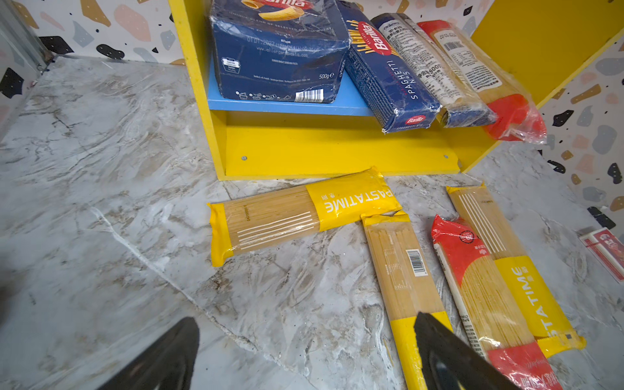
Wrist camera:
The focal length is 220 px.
How much distance separates the camera from pixel [555, 67]?
(a) 0.203 meters
(b) 0.511 meters
(c) 0.323 meters
(d) 0.811 meters
(c) 0.323 meters
Looking at this photo, what's the depth of pixel [396, 199]?
(a) 0.380 meters
(b) 0.642 meters
(c) 1.083 meters
(a) 0.380 meters
How far from the camera would you say pixel [390, 57] is?
(a) 0.287 meters
(b) 0.934 meters
(c) 0.630 meters
(d) 0.425 meters
(a) 0.287 meters
Compute the depth of pixel [542, 49] in camera coordinates.
(a) 0.336 meters
(b) 0.583 meters
(c) 1.011 meters
(a) 0.336 meters
